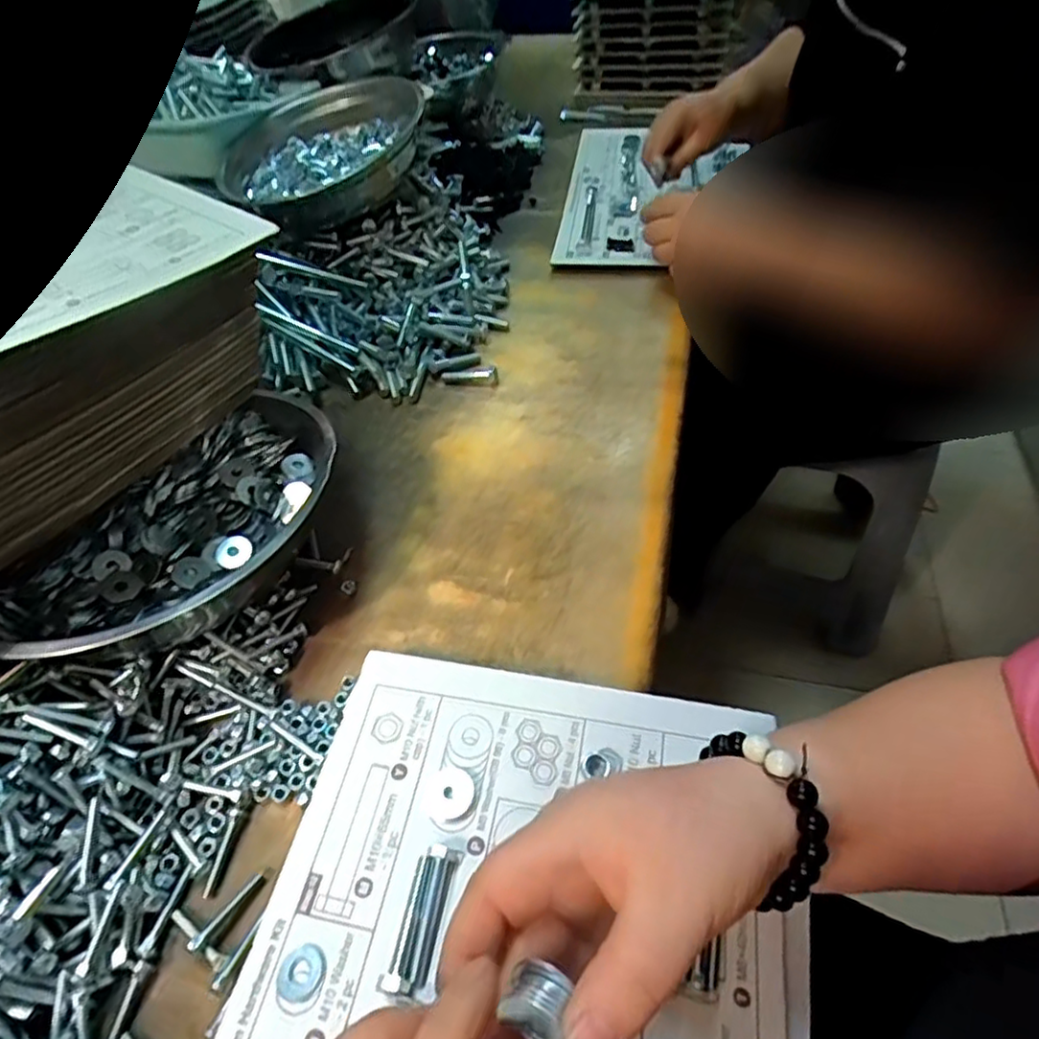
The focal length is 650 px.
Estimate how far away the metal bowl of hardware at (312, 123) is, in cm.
67.6
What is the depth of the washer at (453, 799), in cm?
34.1
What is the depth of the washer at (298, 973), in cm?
29.7
